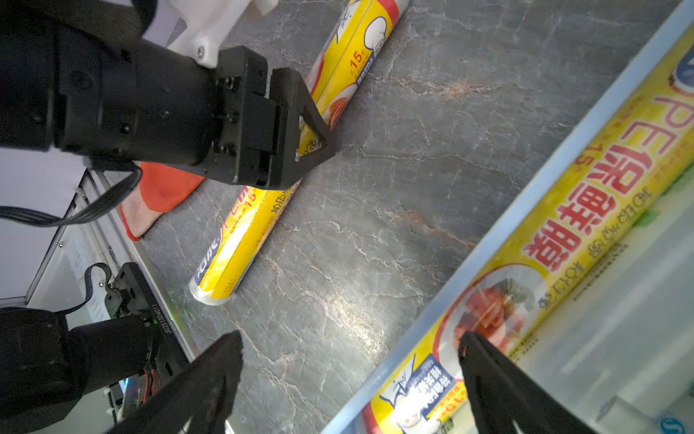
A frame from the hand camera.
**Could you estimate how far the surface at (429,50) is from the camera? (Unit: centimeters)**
About 19.6 cm.

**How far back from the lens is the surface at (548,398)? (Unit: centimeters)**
About 6.3 cm.

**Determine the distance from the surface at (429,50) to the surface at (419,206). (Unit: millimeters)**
About 118 mm.

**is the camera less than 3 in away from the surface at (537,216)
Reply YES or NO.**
NO.

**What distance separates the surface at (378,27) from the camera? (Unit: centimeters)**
About 19.3 cm.

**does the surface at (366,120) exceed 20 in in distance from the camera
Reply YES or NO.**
NO.

